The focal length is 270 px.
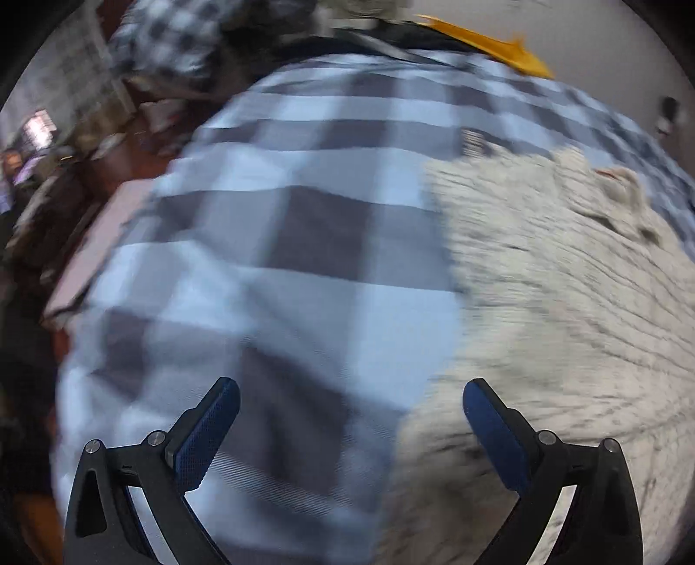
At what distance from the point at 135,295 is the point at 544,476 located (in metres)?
0.28

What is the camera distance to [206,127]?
0.28m

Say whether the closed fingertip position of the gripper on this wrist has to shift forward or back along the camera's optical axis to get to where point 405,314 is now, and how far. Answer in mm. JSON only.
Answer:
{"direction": "forward", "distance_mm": 32}

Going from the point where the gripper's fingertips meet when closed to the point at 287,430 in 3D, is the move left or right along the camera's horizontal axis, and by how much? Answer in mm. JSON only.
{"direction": "left", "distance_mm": 36}

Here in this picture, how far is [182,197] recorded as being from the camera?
21.7 centimetres

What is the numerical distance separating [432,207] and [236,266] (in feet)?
0.52

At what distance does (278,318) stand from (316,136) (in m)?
0.21

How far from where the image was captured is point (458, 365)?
0.14 m

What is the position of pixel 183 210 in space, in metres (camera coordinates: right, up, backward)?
(-0.162, 0.086, -0.209)

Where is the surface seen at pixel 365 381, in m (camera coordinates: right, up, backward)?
(0.007, -0.044, -0.142)

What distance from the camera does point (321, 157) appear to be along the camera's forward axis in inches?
9.09

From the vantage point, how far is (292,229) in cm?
19.2

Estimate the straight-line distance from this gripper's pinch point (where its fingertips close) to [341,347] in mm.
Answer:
25

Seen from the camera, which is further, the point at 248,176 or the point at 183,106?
the point at 183,106

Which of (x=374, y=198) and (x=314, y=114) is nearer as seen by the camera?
(x=374, y=198)

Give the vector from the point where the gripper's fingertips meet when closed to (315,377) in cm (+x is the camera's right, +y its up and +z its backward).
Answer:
(-2.1, -0.8, -1.4)

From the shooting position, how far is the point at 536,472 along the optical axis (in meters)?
0.05

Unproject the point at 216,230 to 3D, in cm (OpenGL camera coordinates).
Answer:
(-11.1, 5.7, -19.5)

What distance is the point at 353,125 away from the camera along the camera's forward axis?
25.6 cm

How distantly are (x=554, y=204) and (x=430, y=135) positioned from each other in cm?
15.0

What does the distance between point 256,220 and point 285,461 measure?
173 millimetres

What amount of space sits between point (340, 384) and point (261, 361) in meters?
0.05

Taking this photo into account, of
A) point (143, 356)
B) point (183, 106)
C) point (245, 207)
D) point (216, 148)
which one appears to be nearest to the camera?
point (143, 356)

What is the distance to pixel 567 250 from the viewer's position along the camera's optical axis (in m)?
0.16

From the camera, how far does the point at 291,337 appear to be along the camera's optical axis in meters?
0.15

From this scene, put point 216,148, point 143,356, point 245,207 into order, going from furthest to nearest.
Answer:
point 216,148
point 245,207
point 143,356

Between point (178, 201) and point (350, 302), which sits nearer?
point (350, 302)
